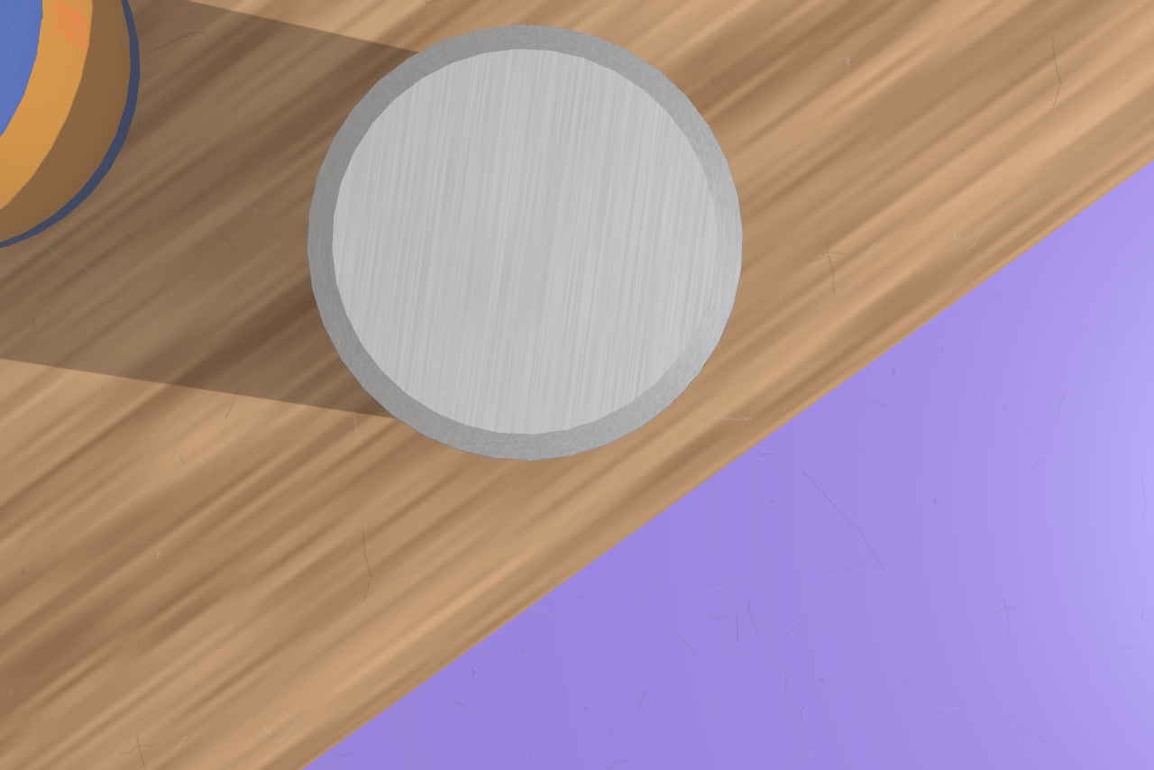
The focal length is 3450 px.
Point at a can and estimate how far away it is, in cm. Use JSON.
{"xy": [525, 242], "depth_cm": 51.8}
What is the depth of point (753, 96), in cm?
64.0
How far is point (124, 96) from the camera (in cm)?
62.2
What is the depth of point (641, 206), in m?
0.518
